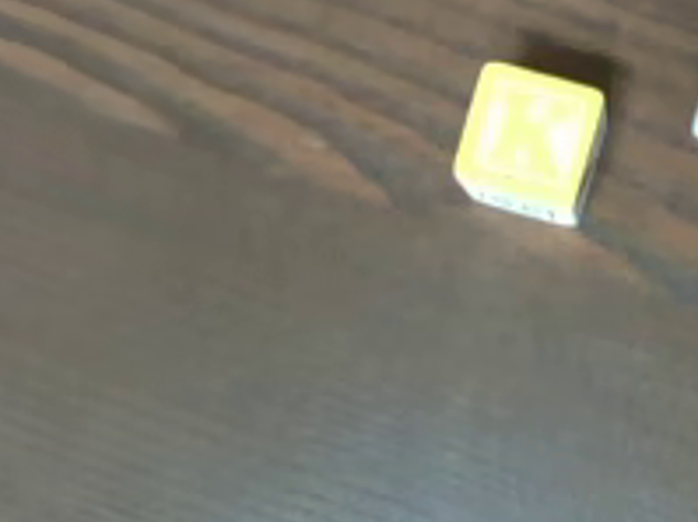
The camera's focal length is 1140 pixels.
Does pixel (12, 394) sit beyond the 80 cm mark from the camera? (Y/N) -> N
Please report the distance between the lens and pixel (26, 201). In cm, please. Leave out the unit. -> 33
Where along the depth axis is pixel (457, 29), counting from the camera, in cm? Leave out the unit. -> 31
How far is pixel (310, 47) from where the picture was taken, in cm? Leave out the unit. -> 32
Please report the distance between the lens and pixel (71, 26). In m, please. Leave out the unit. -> 0.34
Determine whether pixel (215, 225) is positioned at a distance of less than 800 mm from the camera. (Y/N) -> Y
